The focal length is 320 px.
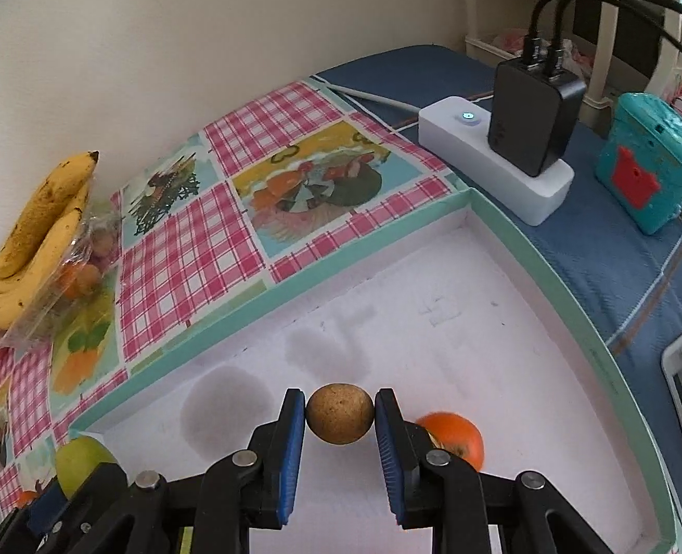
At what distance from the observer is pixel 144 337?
185 mm

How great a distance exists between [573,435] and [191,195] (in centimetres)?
32.6

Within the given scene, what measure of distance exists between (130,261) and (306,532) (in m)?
0.25

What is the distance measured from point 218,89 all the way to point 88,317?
0.27m

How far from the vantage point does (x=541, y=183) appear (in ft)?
0.53

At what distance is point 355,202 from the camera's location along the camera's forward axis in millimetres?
197

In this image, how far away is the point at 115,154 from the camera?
0.933 feet

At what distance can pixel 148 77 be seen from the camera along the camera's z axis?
9.74 inches

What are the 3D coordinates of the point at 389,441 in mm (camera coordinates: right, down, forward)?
(14, 47, 83)

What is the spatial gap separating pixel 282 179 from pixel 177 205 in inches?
4.17

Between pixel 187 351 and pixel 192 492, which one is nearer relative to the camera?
pixel 192 492

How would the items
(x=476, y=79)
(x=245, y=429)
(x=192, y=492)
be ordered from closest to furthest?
(x=192, y=492)
(x=245, y=429)
(x=476, y=79)

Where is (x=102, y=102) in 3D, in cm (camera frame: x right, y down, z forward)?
(-25.2, -20.1, 23.4)

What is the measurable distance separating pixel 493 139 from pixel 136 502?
232 millimetres

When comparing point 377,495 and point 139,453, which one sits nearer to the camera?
point 377,495

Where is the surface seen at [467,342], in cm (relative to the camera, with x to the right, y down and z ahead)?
(6.2, 3.1, 14.6)

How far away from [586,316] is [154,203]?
1.133 ft

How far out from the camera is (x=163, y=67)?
0.816ft

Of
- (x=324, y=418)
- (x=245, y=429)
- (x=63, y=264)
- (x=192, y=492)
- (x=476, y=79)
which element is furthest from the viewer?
(x=476, y=79)

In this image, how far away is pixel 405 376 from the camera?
5.67 inches

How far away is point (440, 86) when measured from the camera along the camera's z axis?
0.28m

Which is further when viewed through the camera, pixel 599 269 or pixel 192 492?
pixel 599 269

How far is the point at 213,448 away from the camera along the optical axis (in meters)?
0.14
